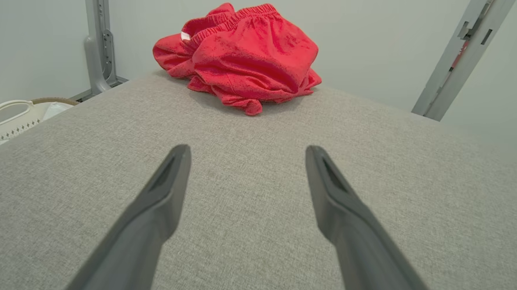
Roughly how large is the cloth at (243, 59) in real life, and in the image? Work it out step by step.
Physical span: about 17.2 cm
Edges: (190, 80), (306, 35)
Span in the image = sqrt((306 - 190)^2 + (80 - 35)^2) = 124 px
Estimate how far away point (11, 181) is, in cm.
23.4
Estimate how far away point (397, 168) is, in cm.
30.8
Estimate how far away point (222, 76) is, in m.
0.34
